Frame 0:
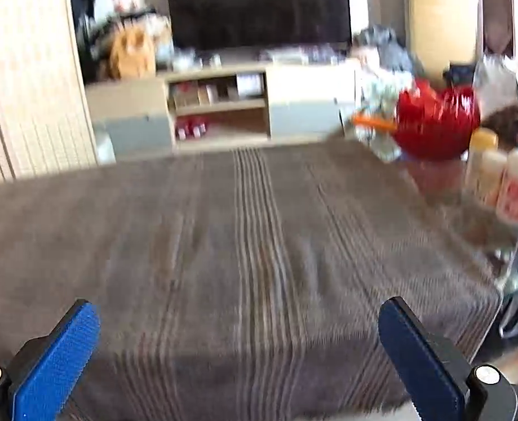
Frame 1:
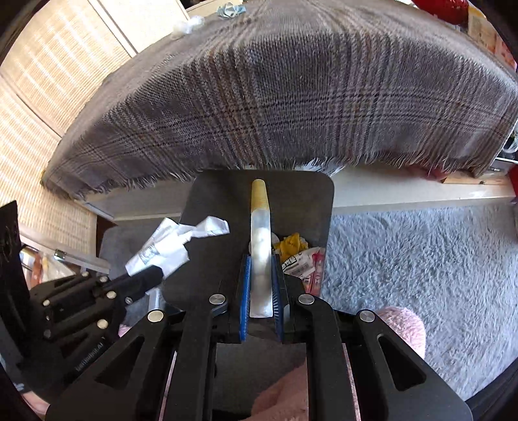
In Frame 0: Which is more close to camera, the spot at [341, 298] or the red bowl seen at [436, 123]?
the spot at [341, 298]
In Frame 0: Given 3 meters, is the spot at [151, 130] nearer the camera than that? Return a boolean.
true
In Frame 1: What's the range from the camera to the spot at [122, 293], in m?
approx. 0.11 meters
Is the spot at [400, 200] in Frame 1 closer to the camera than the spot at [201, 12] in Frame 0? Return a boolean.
true
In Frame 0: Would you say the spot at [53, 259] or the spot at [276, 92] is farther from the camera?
the spot at [276, 92]
